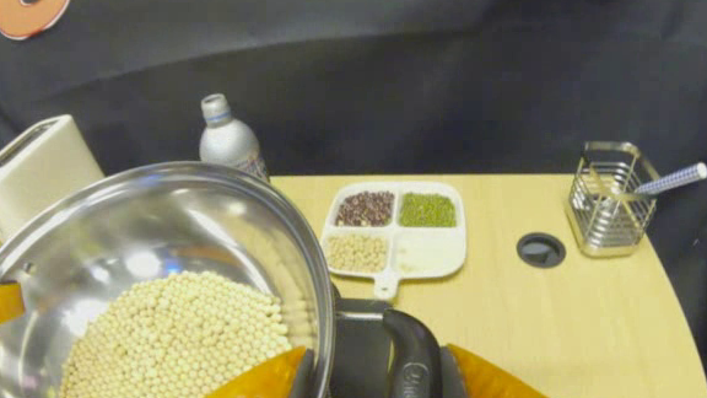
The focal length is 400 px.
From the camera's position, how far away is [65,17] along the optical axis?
0.53 m

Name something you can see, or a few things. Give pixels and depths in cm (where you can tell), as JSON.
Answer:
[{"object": "table grommet", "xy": [541, 248], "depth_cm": 39.3}, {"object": "wire holder", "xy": [610, 215]}, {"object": "pot", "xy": [119, 238], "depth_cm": 24.7}]

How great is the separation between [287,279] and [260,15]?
51.2cm

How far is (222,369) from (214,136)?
0.917ft

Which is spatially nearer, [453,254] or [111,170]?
[453,254]

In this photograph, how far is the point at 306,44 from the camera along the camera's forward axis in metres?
0.56

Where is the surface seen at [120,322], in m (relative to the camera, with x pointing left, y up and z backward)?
(0.153, -0.091, -0.214)

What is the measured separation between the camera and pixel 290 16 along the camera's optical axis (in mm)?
537

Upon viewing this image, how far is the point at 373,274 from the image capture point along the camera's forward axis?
386mm

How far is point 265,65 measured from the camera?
59.5cm

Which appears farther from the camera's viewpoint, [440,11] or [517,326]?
[440,11]

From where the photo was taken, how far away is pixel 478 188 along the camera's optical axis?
0.50 meters

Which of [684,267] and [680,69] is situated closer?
[680,69]

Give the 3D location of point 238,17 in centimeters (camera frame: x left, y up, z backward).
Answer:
(18.5, 32.5, -54.7)

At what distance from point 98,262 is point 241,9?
1.606 feet

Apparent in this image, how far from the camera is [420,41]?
53.3cm

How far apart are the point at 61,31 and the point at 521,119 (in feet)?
2.89

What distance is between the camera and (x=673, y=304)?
28.6 centimetres
